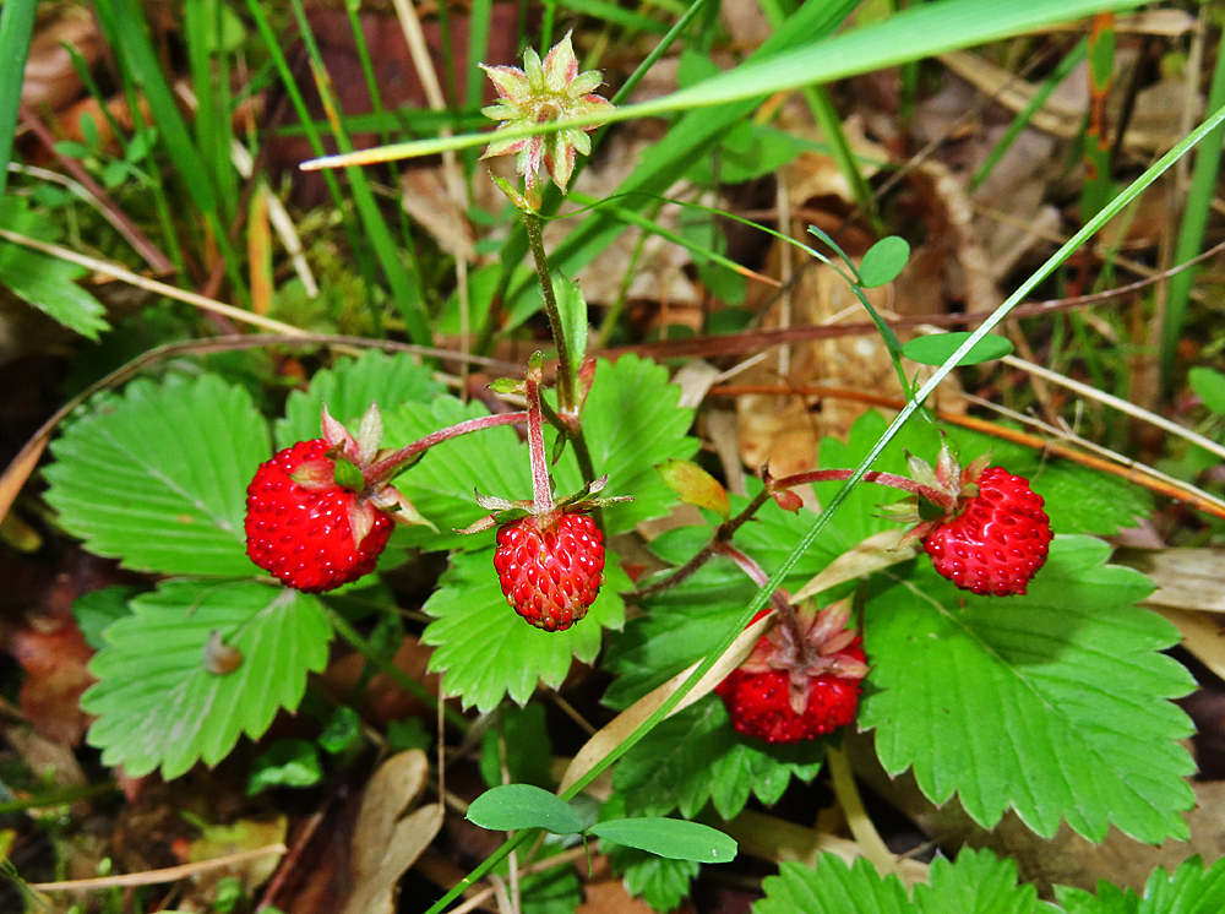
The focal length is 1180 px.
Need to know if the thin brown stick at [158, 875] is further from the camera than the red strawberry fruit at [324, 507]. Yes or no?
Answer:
yes
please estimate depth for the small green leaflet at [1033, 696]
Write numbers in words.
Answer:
five inches
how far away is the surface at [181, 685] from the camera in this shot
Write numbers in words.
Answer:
five inches
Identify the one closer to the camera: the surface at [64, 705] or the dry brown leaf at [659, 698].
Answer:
the dry brown leaf at [659, 698]
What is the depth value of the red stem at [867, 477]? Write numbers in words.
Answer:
four inches
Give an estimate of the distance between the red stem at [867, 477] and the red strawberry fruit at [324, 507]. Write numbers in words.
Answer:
two inches
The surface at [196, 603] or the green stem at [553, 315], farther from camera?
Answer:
the surface at [196, 603]
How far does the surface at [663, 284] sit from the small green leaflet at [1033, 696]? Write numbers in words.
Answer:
three inches
